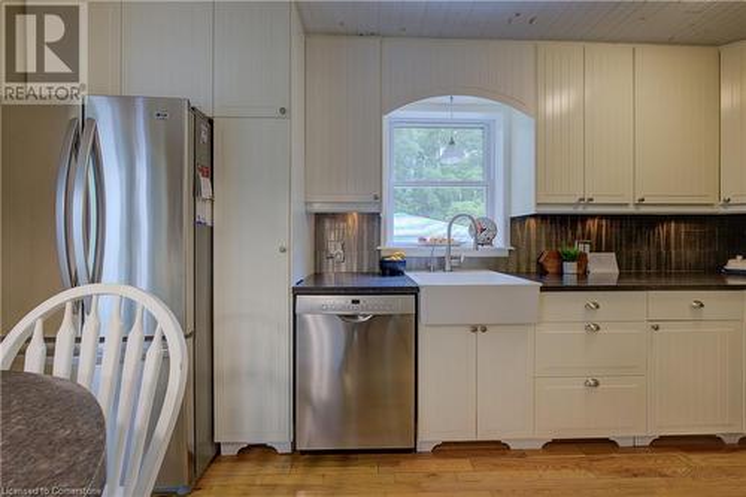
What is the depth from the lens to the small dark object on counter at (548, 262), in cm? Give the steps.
Edge pixels: (551, 249), (551, 275)
Physical size parallel to the image plane ≈ 17.5 cm
Size in pixels = 275 - 249 = 26 px
Focal length ≈ 410 px
Distance = focal length × physical size / size in pixels = 410 × 17.5 / 26 = 276.0 cm
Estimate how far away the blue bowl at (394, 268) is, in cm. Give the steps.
Edge pixels: (379, 267), (405, 267)
Physical size parallel to the image plane ≈ 16.1 cm
Size in pixels = 405 - 379 = 26 px
Distance = focal length × physical size / size in pixels = 410 × 16.1 / 26 = 253.9 cm
